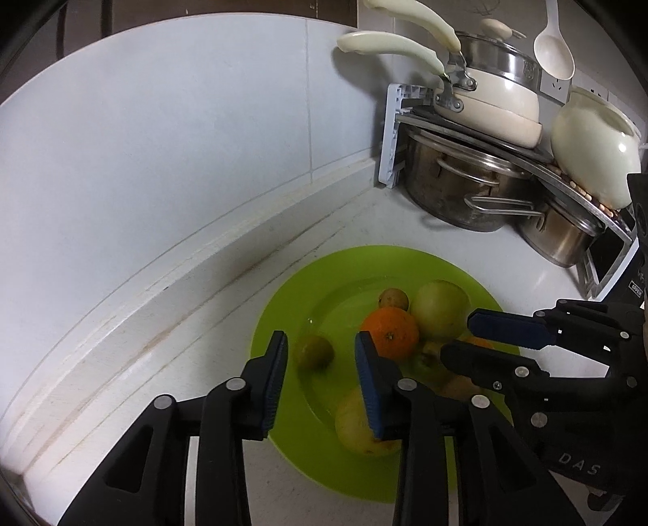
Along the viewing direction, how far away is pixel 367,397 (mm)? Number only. 77
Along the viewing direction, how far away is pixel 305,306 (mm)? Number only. 200
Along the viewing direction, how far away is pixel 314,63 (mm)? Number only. 182
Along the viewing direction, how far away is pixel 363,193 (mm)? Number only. 352
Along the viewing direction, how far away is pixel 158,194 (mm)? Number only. 149
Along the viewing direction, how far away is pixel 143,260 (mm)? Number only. 163
